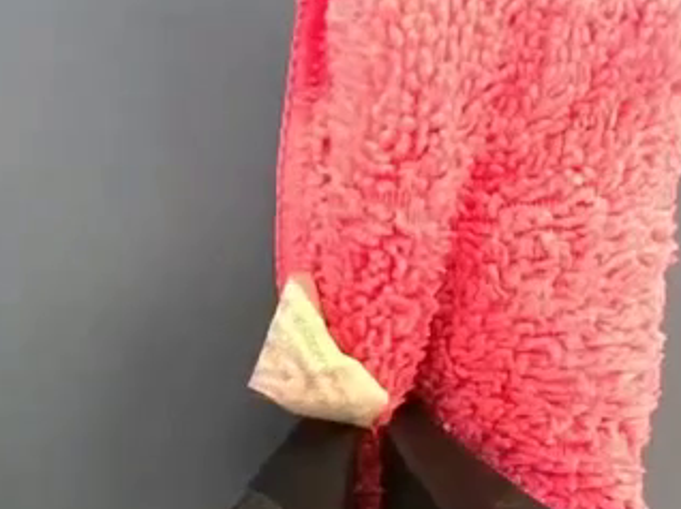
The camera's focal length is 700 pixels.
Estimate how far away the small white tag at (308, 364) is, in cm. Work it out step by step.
Actual size ≈ 1.2 cm
Edges: (263, 395), (336, 346)
Apparent size = sqrt((336 - 263)^2 + (395 - 346)^2) = 88 px
Depth = focal length * actual size / apparent size = 700 * 1.2 / 88 = 9.5 cm
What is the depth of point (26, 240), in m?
0.099
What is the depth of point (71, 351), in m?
0.102
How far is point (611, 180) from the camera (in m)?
0.091
